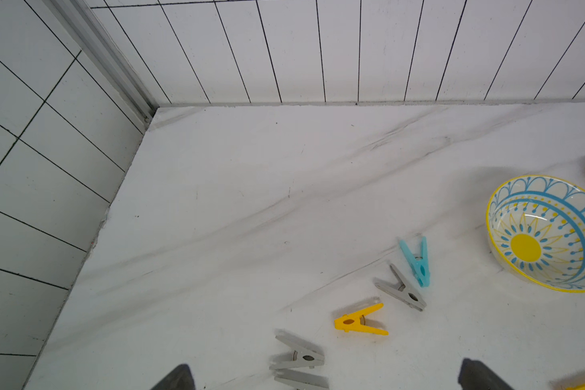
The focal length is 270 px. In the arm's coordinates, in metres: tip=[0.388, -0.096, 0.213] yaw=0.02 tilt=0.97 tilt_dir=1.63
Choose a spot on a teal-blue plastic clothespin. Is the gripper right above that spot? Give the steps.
Teal-blue plastic clothespin: pixel (418, 265)
Spot straight below the gripper: (329, 375)
Gap right in the image ≈ 0.102 m
Gap up in the image ≈ 0.103 m
Image right, in the arm's axes = (cos(yaw), sin(yaw)) = (cos(0.02), sin(0.02)) = (1.000, 0.020)
Image up, in the arm's axes = (-sin(yaw), cos(yaw)) = (-0.020, 1.000)
Move = gap right × image right + gap up × image up = 0.102 × (1.000, 0.020) + 0.103 × (-0.020, 1.000) = (0.100, 0.105) m
Target = tip + move = (0.388, -0.096) + (0.100, 0.105) = (0.488, 0.009) m
Length of the move = √(0.100² + 0.105²) = 0.145 m
Lined up (within 0.02 m)? 0.145 ≥ 0.02, so no
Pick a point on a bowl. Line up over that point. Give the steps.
Bowl: pixel (555, 233)
Spot straight below the gripper: (329, 375)
Gap right in the image ≈ 0.256 m
Gap up in the image ≈ 0.132 m
Image right, in the arm's axes = (cos(yaw), sin(yaw)) = (cos(0.02), sin(0.02)) = (1.000, 0.020)
Image up, in the arm's axes = (-sin(yaw), cos(yaw)) = (-0.020, 1.000)
Move = gap right × image right + gap up × image up = 0.256 × (1.000, 0.020) + 0.132 × (-0.020, 1.000) = (0.253, 0.137) m
Target = tip + move = (0.388, -0.096) + (0.253, 0.137) = (0.641, 0.041) m
Length of the move = √(0.253² + 0.137²) = 0.288 m
Lined up before the move (within 0.02 m)? 0.288 ≥ 0.02, so no
